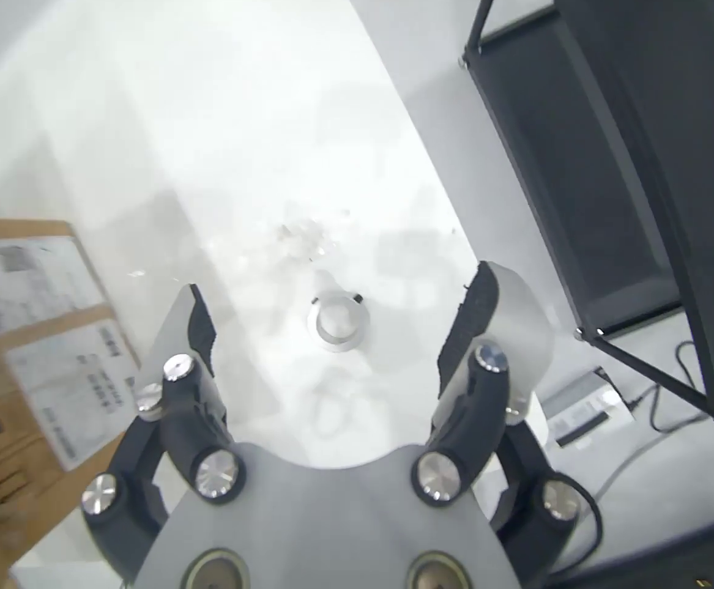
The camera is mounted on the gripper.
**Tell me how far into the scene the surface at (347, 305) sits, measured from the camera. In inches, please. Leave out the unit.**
10.0

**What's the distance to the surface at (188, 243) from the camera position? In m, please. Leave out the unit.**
0.256

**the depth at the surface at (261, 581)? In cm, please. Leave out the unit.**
4.7

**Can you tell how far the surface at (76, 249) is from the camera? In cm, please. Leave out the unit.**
26.8

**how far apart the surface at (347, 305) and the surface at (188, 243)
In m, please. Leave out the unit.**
0.156

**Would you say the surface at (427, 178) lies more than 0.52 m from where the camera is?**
no

